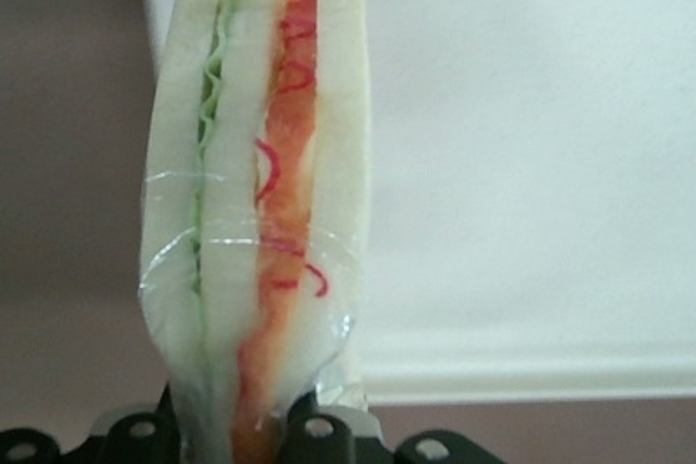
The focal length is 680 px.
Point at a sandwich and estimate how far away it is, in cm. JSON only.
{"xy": [253, 253], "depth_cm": 12.6}
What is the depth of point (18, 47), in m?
0.250
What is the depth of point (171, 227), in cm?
13.1
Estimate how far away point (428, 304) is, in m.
0.287
